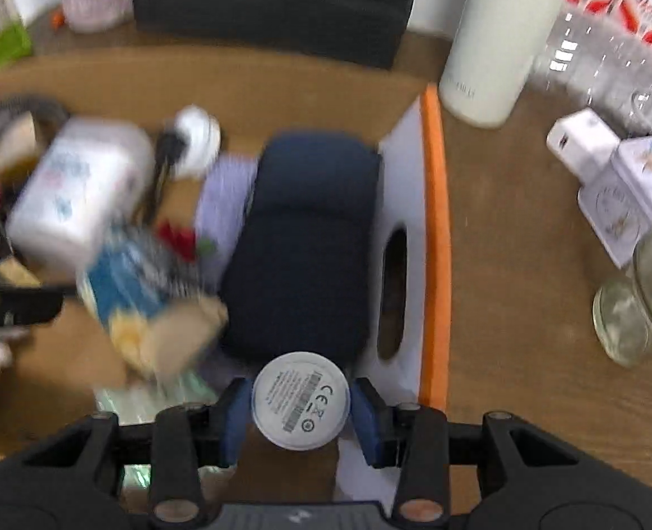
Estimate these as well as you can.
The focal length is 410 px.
can see the white bottle	1
the white round disc at pixel <301, 399> camera range	135mm
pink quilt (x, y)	no pink quilt in this image
